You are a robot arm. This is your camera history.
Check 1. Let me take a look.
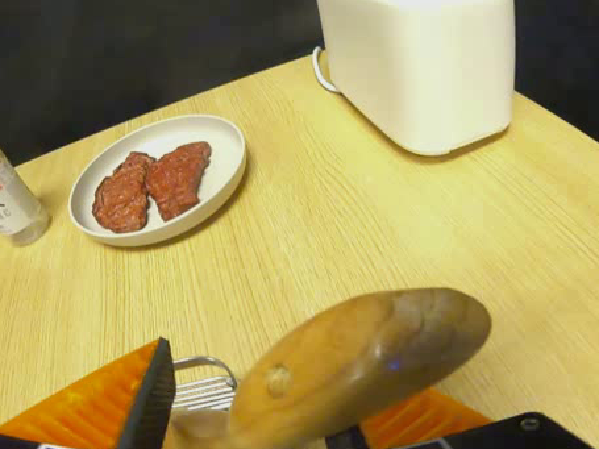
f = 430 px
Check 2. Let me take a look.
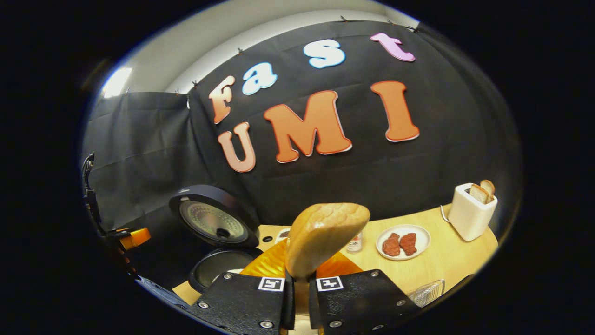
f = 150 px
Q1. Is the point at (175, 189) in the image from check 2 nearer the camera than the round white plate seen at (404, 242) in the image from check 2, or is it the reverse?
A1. the round white plate seen at (404, 242) in the image from check 2

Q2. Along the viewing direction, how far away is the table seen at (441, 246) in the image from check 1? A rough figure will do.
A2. 29 centimeters

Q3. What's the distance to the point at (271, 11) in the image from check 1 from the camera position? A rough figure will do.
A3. 53 centimeters

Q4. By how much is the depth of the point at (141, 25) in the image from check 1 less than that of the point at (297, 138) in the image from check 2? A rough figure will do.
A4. 17 centimeters

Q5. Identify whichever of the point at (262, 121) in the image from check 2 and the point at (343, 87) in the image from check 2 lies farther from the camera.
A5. the point at (262, 121) in the image from check 2

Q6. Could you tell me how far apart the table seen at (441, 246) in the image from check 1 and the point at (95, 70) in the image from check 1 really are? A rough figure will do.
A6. 52 centimeters

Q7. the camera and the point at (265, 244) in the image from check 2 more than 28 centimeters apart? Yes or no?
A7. yes

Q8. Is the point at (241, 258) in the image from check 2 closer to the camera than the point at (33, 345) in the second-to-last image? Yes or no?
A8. no

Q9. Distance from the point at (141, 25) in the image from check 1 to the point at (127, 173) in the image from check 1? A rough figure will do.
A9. 26 centimeters

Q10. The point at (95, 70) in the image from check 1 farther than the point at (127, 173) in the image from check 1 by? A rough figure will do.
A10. 9 centimeters

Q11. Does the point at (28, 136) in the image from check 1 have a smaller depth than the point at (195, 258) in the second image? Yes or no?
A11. yes

